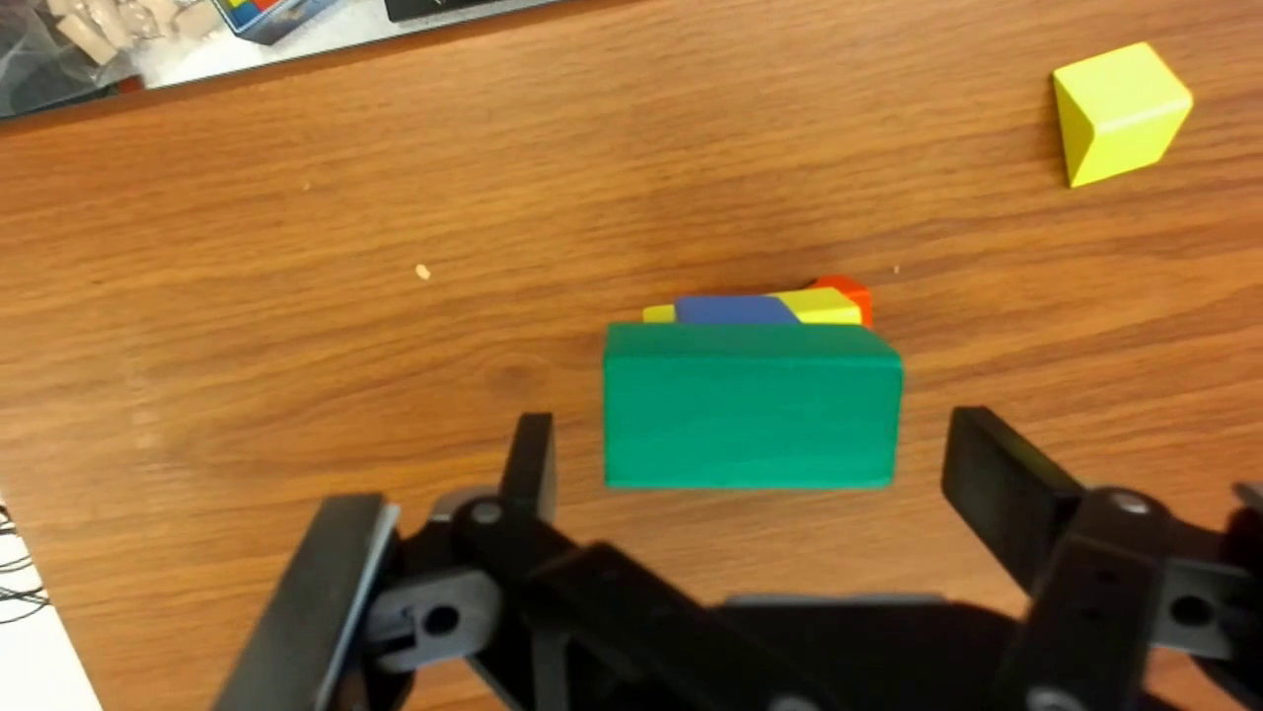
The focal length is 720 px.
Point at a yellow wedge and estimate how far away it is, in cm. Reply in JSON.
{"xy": [1129, 109], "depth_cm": 22.0}
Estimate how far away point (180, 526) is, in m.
0.294
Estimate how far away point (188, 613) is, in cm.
30.7
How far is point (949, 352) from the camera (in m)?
0.267
